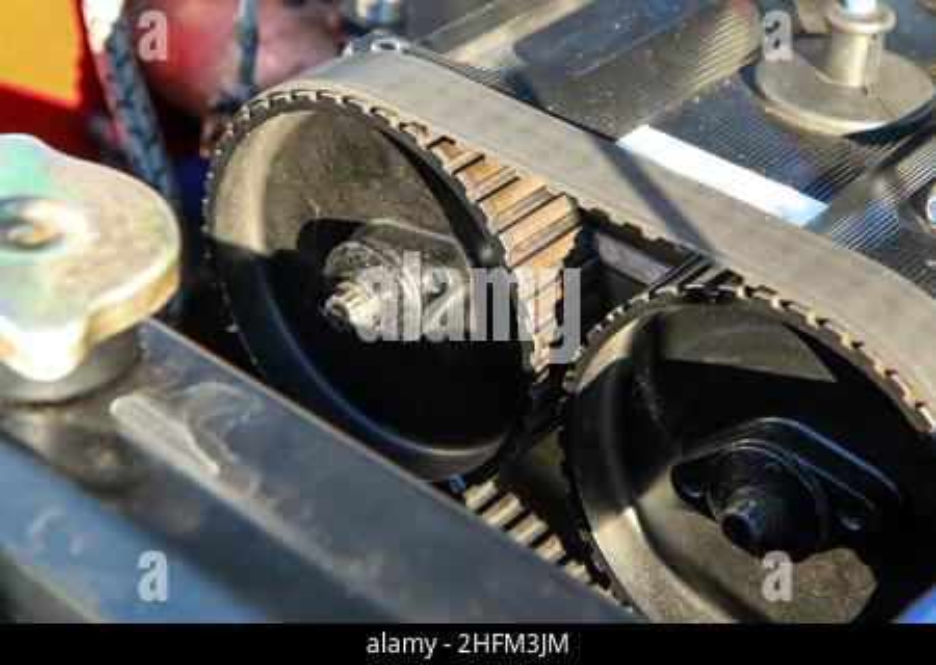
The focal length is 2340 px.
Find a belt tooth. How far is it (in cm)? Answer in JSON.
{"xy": [548, 246], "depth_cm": 62.0}
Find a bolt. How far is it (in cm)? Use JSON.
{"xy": [754, 520], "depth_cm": 57.9}
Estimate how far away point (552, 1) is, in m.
0.715
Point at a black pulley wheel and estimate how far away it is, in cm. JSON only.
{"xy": [327, 225], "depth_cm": 68.8}
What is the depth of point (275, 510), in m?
0.490
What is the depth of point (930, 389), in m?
0.550
